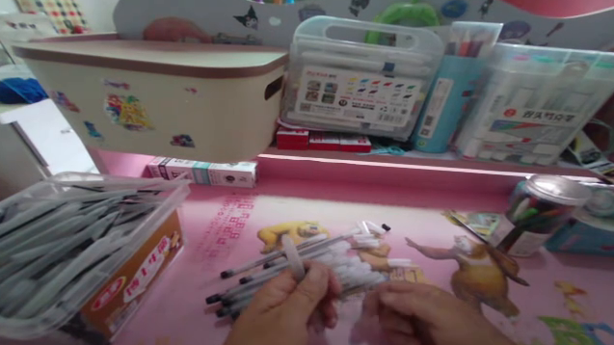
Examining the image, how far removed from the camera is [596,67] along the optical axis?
259 millimetres

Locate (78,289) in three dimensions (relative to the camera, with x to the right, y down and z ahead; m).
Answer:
(-0.158, 0.108, 0.214)

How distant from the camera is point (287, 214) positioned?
46.3 centimetres

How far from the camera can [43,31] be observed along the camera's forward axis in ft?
3.48

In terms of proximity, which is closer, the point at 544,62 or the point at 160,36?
the point at 544,62

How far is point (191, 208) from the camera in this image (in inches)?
18.38

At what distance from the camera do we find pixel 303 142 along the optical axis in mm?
367

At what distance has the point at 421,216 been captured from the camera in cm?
47.1

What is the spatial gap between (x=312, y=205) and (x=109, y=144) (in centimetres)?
29.8

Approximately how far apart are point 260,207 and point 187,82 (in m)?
0.29

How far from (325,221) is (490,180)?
376 mm

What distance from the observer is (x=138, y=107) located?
27.6 cm

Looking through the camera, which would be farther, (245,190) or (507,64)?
(245,190)

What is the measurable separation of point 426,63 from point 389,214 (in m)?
0.29

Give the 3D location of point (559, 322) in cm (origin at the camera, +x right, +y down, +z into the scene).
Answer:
(26.5, 20.9, 31.6)

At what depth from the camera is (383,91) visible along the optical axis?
0.34m

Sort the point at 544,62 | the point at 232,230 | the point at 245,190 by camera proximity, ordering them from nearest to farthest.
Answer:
the point at 544,62 < the point at 232,230 < the point at 245,190

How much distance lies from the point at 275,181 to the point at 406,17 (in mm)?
377

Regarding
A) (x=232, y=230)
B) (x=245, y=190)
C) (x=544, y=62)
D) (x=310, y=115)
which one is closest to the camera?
(x=544, y=62)

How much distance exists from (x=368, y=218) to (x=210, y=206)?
248mm

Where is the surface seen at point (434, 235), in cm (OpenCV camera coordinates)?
(18.2, 11.9, 42.9)

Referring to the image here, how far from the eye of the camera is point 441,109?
0.34m

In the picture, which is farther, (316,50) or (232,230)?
(232,230)
